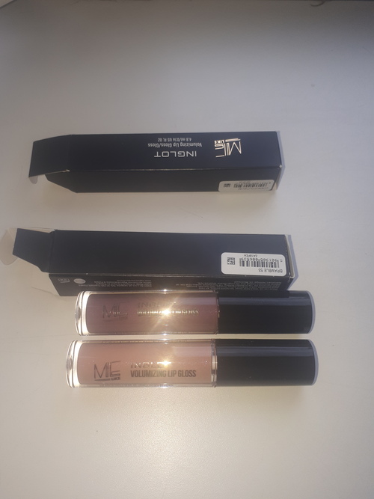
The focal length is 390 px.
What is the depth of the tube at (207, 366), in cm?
15.9
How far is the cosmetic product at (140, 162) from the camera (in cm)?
19.6
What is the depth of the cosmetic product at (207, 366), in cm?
15.9
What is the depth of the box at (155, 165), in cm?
19.6
